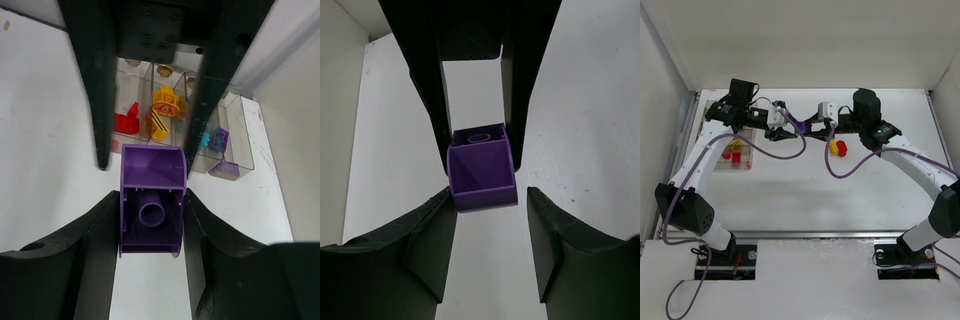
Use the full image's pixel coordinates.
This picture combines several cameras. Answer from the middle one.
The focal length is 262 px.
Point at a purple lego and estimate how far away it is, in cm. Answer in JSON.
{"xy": [482, 170], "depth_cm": 14.1}
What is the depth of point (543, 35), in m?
0.122
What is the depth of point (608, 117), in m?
0.436
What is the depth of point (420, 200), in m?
0.514
